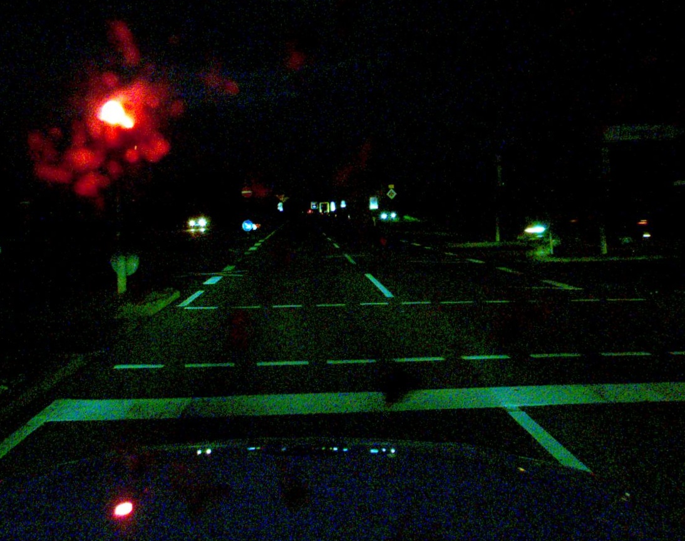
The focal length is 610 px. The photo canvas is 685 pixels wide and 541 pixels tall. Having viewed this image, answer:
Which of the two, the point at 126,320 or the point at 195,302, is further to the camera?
the point at 195,302

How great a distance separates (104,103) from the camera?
32.9ft

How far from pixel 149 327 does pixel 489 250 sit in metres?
16.5

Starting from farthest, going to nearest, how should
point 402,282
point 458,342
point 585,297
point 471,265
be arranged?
point 471,265 → point 402,282 → point 585,297 → point 458,342

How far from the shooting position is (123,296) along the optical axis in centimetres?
1024

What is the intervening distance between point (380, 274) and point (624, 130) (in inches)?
359

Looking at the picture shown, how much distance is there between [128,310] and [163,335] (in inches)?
78.9

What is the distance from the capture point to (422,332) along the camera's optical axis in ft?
25.0

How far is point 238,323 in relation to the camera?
8309 mm

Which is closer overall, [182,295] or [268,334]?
[268,334]

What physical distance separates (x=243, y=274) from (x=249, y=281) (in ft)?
5.55

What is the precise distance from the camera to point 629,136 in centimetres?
1814

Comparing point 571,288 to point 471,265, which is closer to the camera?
point 571,288

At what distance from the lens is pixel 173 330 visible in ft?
25.9

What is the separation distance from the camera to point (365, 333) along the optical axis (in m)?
7.66

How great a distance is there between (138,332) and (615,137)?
15.4 metres

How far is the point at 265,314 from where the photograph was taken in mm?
9139

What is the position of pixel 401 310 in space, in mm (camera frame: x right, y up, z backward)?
(844, -579, -9409)

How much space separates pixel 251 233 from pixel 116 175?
26.7 metres

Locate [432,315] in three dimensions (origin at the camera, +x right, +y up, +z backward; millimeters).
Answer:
(1249, -625, -8907)

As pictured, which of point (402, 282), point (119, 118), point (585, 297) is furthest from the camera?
point (402, 282)

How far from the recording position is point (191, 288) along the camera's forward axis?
12.3 m

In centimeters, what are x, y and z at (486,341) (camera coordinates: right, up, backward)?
(159, -78, -717)
